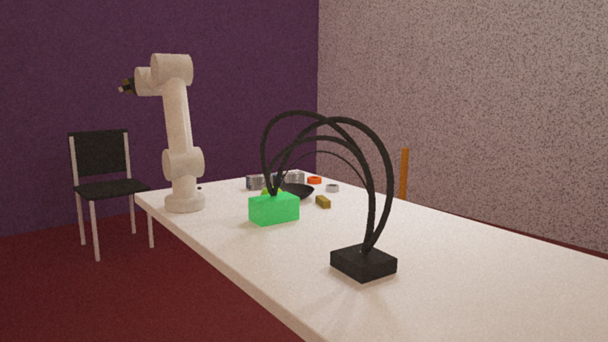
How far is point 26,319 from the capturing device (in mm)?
2137

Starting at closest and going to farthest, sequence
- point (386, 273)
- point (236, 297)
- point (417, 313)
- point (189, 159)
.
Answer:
point (417, 313) < point (386, 273) < point (189, 159) < point (236, 297)

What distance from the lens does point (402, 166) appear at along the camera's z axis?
2.863 meters

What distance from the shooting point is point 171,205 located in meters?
1.109

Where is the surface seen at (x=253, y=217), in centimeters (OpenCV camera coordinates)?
(-12.5, 11.7, 104.1)

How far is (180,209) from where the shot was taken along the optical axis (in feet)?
3.633

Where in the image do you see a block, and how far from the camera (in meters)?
(322,202), 1.168 meters

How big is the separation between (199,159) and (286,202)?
0.274 meters

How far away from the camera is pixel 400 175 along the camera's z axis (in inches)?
113.89

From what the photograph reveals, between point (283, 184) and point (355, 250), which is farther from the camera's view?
point (283, 184)

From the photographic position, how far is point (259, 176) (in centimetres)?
135.9

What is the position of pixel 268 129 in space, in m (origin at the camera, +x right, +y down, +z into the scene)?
(-0.081, -0.095, 0.957)

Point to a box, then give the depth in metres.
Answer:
(259,181), 1.353 metres

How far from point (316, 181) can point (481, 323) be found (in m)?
0.865

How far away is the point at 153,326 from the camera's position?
6.891 ft

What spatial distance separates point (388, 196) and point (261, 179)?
27.21 inches

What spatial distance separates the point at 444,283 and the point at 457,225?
1.086 feet

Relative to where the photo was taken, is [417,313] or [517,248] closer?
[417,313]

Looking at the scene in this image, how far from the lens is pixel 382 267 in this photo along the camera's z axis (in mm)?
757
